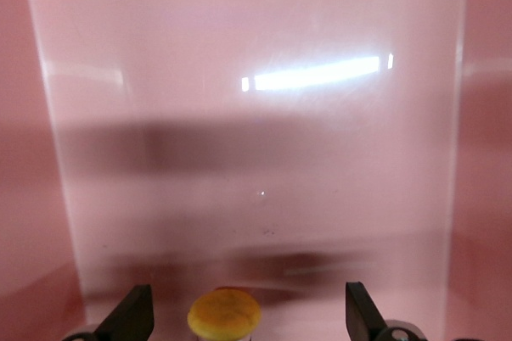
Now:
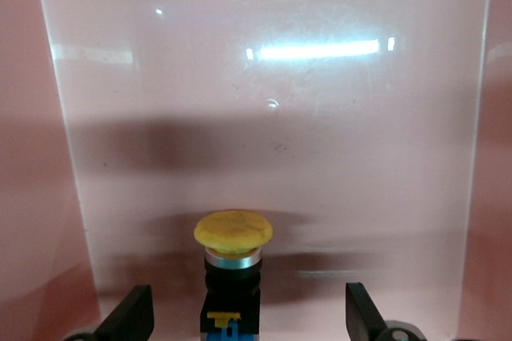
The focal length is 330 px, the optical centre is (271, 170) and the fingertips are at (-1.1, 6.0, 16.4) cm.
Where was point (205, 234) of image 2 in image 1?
[198, 323]
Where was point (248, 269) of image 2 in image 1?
out of view
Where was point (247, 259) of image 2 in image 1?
out of view
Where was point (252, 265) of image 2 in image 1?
out of view
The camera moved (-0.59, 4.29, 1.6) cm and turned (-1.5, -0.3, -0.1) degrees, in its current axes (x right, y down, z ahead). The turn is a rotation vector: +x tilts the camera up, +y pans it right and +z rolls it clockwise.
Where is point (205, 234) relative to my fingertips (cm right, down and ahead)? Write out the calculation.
In image 1: (198, 323)
Lens distortion: small
Corrected for the turn = (198, 323) rotated by (1.5, 0.3, 0.1) degrees = (200, 312)
Disparity in y = 312 - 234 = 78 px
Pixels from centre = 312 - 170 = 142 px
Depth = (focal length * move down - pixels from centre * move ahead) / disparity = (330 * 4.29 - 142 * 1.6) / 78 = (1415.7 - 227.2) / 78 = 1188.5 / 78 = 15.2 cm
Right of the camera = (x - centre x) * depth / focal length = (205 - 271) * 15.2 / 330 = -3.0 cm
Down from the camera = (y - centre y) * depth / focal length = (234 - 170) * 15.2 / 330 = 2.9 cm
From the fingertips = (right, down, depth) - fingertips = (-3.0, 2.9, 15.2) - (-1.1, 6.0, 16.4) = (-1.9, -3.1, -1.2) cm
Between the fingers? no
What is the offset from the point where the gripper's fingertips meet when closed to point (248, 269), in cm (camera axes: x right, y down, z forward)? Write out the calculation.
In image 1: out of view, so can't triangulate
Depth by eye: about 15.6 cm
Right of the camera = (x - centre x) * depth / focal length = (248 - 271) * 15.6 / 330 = -1.1 cm
Down from the camera = (y - centre y) * depth / focal length = (269 - 170) * 15.6 / 330 = 4.7 cm
From the fingertips = (right, down, depth) - fingertips = (-1.1, 4.7, 15.6) - (-1.1, 6.0, 16.4) = (0.0, -1.3, -0.8) cm
Between the fingers? maybe
